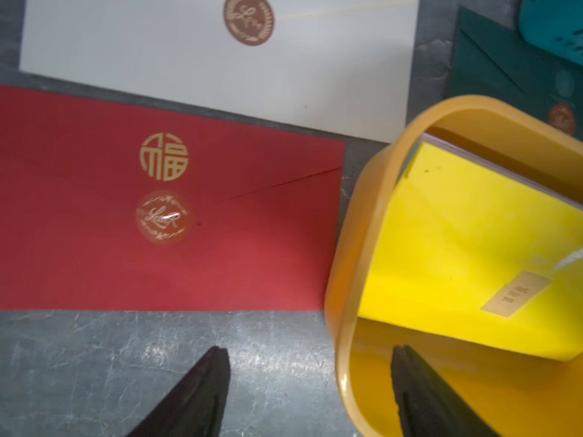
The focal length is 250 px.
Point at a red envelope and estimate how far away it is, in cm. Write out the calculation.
Position in the image: (67, 239)
Edge pixels: (146, 310), (147, 108)
Apparent span = √((147 − 146)² + (310 − 108)²) = 202 px
Real span ≈ 11.0 cm
Distance = focal length × real span / apparent span = 250 × 11.0 / 202 = 13.6 cm
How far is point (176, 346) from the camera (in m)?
0.157
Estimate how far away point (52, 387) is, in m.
0.143
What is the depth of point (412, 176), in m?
0.119
